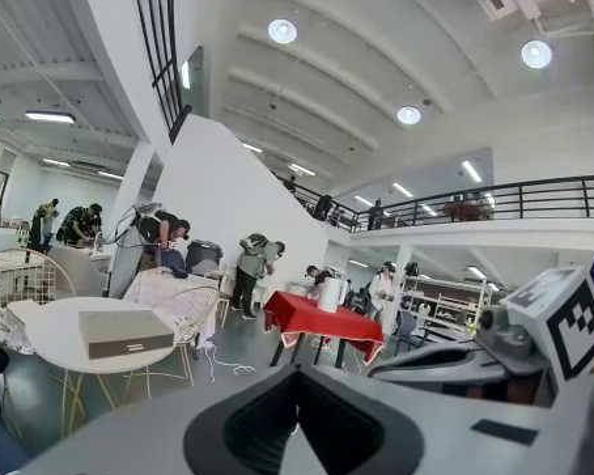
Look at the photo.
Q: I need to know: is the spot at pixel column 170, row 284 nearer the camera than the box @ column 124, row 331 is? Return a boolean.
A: False
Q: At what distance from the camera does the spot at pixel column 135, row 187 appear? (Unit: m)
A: The depth is 2.583 metres.
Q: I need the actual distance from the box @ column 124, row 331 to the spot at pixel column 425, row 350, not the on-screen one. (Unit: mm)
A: 626 millimetres or so.
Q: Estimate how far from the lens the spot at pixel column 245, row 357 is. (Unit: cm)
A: Approximately 167.7 centimetres.
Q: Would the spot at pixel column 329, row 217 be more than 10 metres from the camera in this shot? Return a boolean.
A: False
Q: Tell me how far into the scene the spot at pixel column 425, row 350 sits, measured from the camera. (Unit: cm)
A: The camera is 15.0 centimetres from the spot at pixel column 425, row 350.
